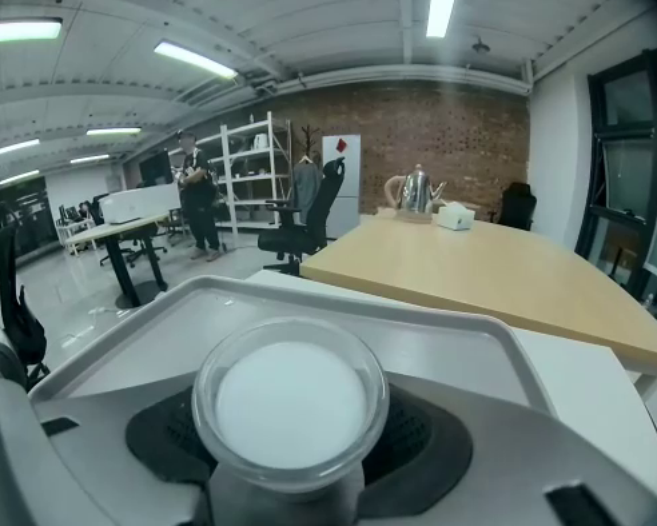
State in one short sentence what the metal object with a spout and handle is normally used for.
It is normally used for heating or pouring liquids such as water or tea.
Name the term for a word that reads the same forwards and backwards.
A palindrome
What's the distance from my viewpoint to the wooden table at (484, 275)?
Roughly 0.38 m
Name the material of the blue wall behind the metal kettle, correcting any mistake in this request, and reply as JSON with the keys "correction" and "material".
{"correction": "The wall is reddish-brown, not blue.", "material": "brick"}
How much is the distance from pixel (261, 128) to pixel (262, 215)?
Roughly 1.69 m
Give me the depth of pixel (171, 259).
Roughly 2.35 m
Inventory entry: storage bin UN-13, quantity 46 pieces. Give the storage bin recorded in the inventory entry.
UN-13
Quick one: pixel (243, 166) nearer the lens than pixel (261, 128)? (yes/no)
No
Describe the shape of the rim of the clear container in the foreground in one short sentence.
The rim of the clear container is round.
